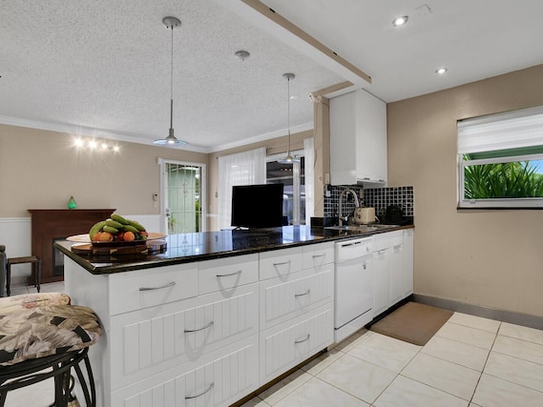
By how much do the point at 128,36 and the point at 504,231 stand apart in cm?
375

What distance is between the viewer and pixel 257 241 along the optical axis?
6.07 feet

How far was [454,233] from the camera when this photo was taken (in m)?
3.05

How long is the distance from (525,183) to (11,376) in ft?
12.5

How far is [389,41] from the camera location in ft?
7.49

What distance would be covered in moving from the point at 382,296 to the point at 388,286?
0.17m

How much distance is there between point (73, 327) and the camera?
103 centimetres

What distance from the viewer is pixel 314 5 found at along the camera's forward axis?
1875 mm

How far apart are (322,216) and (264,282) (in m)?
1.66

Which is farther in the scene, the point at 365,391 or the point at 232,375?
the point at 365,391

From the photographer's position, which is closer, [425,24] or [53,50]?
[425,24]

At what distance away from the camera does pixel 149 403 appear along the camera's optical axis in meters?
1.19

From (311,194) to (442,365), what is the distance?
9.57 ft

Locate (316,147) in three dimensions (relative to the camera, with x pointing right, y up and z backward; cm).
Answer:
(52, 64, -329)

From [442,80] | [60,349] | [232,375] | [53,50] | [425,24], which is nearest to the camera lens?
[60,349]

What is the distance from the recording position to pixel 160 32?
7.24 ft

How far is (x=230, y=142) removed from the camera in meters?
5.96

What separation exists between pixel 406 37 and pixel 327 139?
1.26m

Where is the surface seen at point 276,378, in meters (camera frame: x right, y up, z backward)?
(0.03, -1.12, -1.82)

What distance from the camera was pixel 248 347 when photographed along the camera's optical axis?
154 cm

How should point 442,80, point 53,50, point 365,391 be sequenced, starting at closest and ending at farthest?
1. point 365,391
2. point 53,50
3. point 442,80

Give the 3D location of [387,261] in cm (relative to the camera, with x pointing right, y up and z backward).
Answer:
(114, -57, -280)

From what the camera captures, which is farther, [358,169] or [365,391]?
[358,169]
